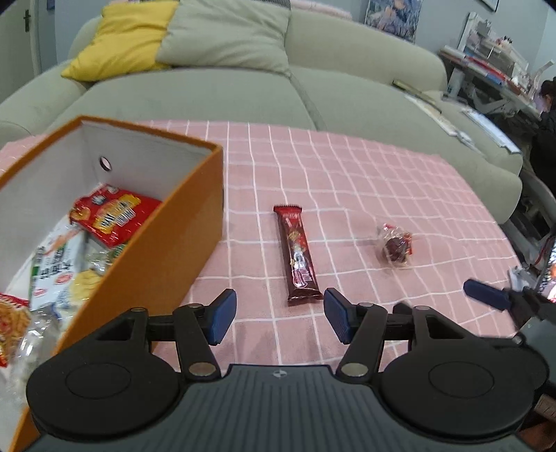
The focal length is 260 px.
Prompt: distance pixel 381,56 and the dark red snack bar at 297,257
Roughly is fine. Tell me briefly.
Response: The distance is about 1.20 m.

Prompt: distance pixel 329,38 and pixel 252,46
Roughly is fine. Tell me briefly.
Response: Estimated: 0.44 m.

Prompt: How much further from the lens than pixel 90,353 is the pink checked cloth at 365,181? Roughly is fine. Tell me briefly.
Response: 0.35 m more distance.

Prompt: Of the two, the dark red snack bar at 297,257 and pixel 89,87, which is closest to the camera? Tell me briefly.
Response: The dark red snack bar at 297,257 sits closer.

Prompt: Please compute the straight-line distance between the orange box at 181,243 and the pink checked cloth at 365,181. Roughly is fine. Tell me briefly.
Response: My estimate is 0.32 m.

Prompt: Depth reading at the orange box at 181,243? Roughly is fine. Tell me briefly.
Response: I'd estimate 0.19 m.

